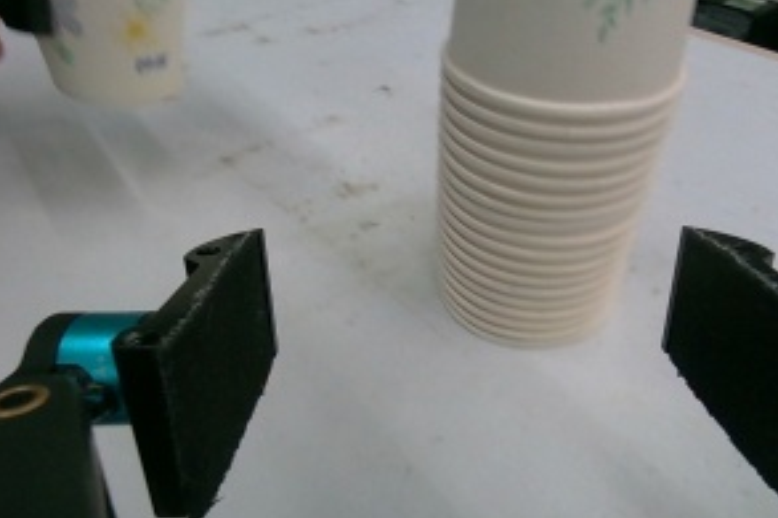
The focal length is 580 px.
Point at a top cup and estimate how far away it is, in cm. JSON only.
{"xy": [564, 38], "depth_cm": 14.0}
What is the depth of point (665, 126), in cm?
16.8
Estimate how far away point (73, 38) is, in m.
0.223
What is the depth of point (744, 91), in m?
0.372
